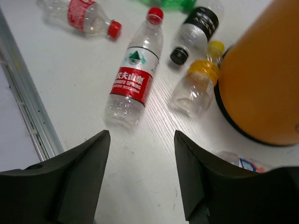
**Compute the distance along the gripper's forward axis from the finger tips to the bin at (262, 79).**
About 101 mm.

**Need the left-right offset of the bin at (262, 79) wrt the fingertips.**
149 mm to the right.

